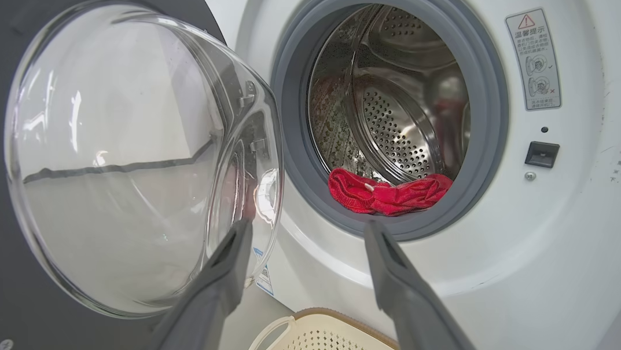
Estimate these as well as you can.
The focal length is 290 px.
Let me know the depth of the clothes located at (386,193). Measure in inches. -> 17.6 inches
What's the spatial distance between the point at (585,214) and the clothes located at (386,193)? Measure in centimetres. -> 24.0 centimetres
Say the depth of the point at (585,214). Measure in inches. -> 9.1 inches
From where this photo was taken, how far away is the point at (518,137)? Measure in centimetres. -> 26.2 centimetres
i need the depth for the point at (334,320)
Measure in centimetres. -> 47.9 centimetres
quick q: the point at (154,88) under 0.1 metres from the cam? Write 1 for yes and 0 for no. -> 0
